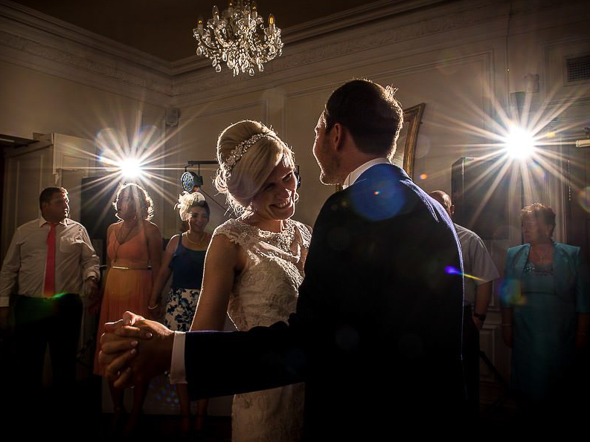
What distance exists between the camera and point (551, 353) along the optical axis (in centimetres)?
318

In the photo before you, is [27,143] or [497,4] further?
[27,143]

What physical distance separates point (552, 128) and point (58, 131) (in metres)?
4.95

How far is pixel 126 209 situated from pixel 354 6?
303 cm

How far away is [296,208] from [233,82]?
192 cm

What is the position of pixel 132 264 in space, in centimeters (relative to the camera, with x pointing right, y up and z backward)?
(-134, -36, -369)

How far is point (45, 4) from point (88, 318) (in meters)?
3.21

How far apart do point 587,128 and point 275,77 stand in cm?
328

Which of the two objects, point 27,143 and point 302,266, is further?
point 27,143

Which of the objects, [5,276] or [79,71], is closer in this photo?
[5,276]

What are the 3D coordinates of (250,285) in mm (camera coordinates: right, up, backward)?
(-143, -206, -1424)

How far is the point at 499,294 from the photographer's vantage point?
3.75m

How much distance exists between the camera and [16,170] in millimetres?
4842

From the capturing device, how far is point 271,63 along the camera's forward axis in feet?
17.6

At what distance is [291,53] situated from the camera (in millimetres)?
5220

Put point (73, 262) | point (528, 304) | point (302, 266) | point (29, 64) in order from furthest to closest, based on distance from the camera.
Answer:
point (29, 64) > point (73, 262) > point (528, 304) > point (302, 266)

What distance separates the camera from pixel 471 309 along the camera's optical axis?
338 cm

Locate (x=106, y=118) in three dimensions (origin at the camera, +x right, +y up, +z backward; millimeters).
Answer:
(-2315, 1257, -5464)

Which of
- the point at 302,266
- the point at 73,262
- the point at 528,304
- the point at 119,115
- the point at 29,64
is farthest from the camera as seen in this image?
the point at 119,115

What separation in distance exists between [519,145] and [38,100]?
4.84 meters

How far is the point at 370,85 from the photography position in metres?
1.09

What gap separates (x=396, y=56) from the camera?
4.54m

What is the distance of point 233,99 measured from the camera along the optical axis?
5.72 metres
